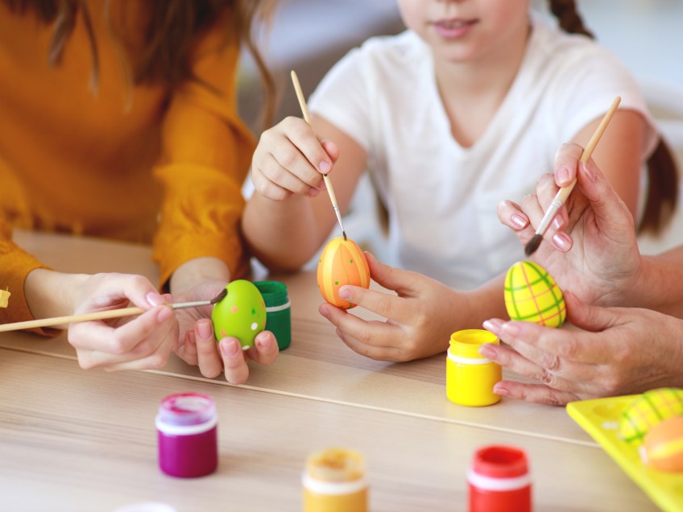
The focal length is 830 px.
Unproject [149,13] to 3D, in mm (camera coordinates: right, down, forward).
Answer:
(-361, -456, 1570)

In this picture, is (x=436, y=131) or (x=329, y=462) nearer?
(x=329, y=462)

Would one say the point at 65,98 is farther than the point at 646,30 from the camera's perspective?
No

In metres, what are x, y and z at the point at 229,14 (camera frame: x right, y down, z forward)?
(-0.21, -0.45, 1.57)

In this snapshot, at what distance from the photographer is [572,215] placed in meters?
1.03

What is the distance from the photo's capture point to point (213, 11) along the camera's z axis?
157 centimetres

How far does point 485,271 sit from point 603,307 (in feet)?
2.02

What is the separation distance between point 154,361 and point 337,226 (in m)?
1.24

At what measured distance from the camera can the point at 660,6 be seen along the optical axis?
267 inches

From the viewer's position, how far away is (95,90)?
1547mm

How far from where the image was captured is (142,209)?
173 cm

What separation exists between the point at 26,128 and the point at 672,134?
145 centimetres

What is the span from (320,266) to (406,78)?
737 millimetres

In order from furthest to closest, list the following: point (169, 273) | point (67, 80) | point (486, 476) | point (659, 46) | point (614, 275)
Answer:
point (659, 46)
point (67, 80)
point (169, 273)
point (614, 275)
point (486, 476)

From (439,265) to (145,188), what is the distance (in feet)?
2.04

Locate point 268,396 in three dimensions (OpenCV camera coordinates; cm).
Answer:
(-8, 16, 94)

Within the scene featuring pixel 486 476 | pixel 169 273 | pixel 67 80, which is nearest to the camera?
pixel 486 476

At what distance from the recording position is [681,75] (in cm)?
483

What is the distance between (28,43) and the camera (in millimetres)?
1490

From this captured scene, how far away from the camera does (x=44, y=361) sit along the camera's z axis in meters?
1.04

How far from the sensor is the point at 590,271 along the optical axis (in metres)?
1.04

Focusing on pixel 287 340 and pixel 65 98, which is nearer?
pixel 287 340

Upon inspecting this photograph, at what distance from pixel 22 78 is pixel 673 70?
4.32 meters
